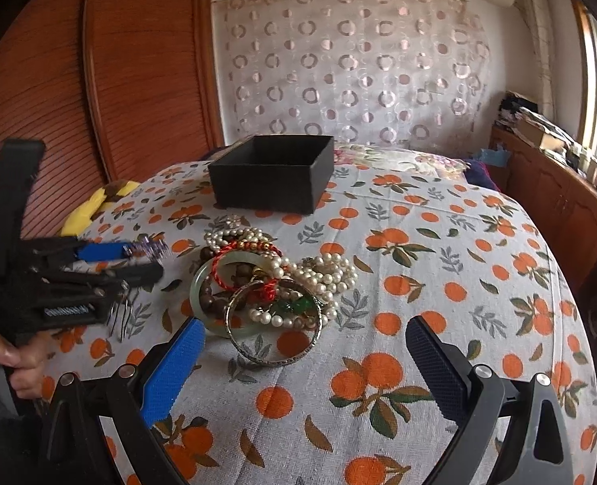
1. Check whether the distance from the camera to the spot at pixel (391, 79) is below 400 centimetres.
yes
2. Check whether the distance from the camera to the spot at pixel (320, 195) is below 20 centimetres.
no
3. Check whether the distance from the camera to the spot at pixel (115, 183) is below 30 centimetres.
no
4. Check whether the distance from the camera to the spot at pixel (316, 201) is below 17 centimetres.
no
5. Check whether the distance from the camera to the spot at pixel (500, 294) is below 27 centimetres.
yes
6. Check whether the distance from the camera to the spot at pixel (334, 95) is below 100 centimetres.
no
